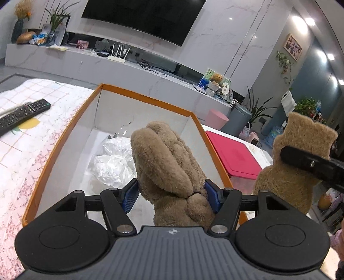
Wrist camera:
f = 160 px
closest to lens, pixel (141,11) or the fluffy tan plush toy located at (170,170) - the fluffy tan plush toy located at (170,170)
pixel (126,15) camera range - 120 cm
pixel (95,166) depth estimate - 21 cm
